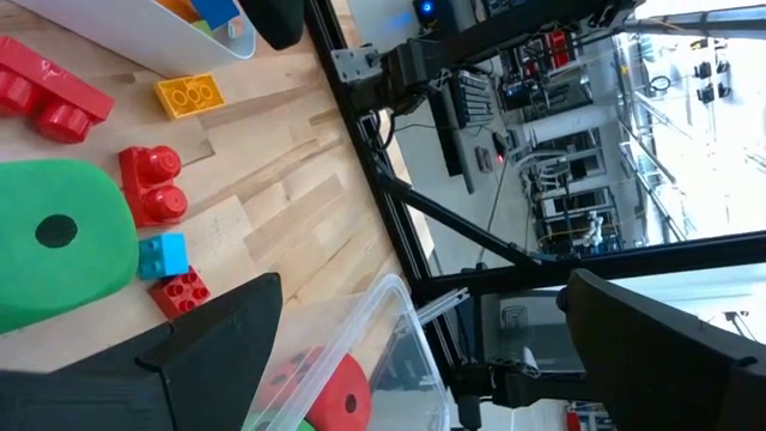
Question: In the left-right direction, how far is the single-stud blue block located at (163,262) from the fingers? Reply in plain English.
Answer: To be in line with the single-stud blue block located at (163,262), the fingertips should slide 177 mm to the left.

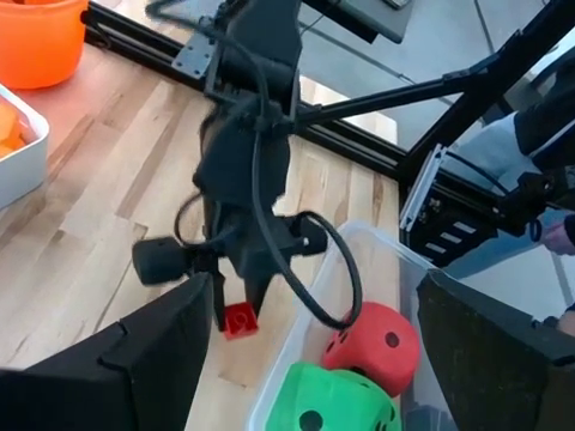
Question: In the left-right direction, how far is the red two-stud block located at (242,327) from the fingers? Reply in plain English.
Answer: To be in line with the red two-stud block located at (242,327), the fingertips should slide 48 mm to the left.

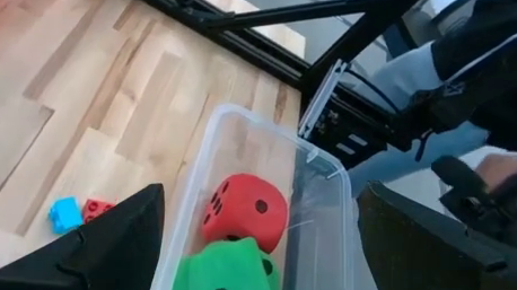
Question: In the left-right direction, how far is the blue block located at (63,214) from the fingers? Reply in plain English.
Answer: To be in line with the blue block located at (63,214), the fingertips should slide 177 mm to the left.

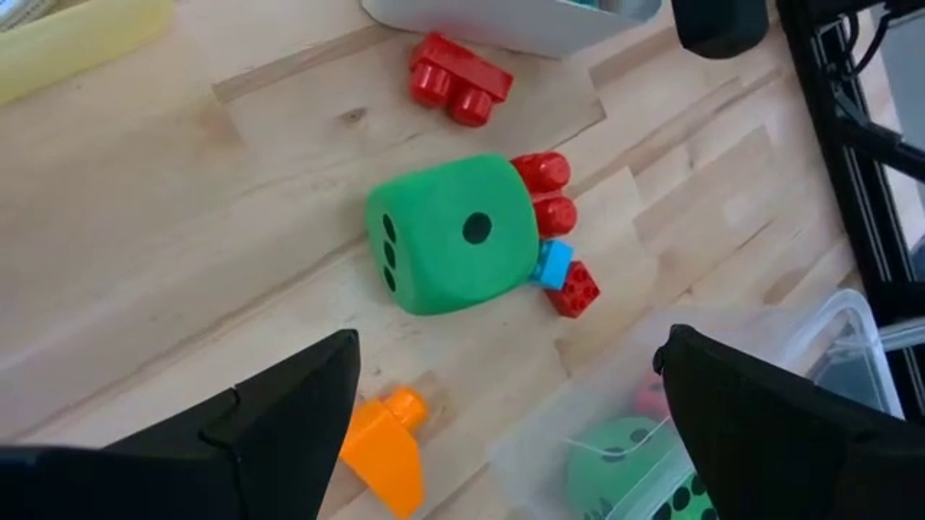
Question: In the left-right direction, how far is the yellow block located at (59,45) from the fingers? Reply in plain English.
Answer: To be in line with the yellow block located at (59,45), the fingertips should slide 199 mm to the left.

